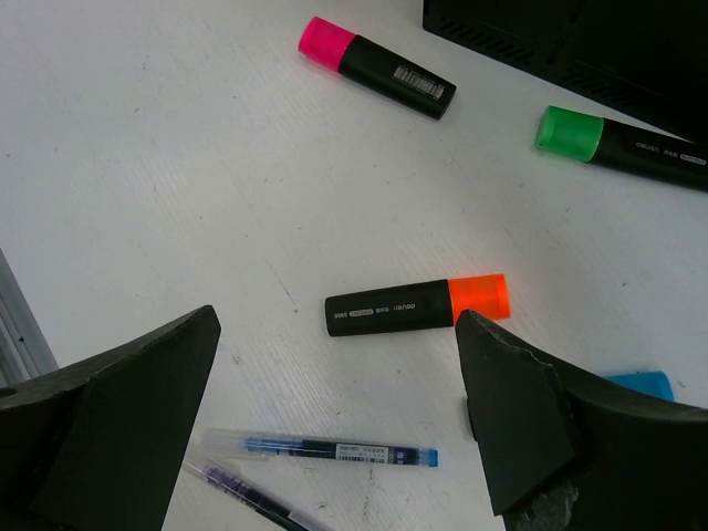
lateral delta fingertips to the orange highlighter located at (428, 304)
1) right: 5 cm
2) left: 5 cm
1)
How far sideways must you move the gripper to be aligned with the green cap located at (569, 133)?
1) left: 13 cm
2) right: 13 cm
2)
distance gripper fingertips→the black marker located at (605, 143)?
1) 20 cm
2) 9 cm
1)
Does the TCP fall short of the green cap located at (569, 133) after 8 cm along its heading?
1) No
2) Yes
2)
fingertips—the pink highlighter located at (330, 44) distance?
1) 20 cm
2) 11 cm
1)
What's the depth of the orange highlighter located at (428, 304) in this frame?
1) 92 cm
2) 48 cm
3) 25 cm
3)
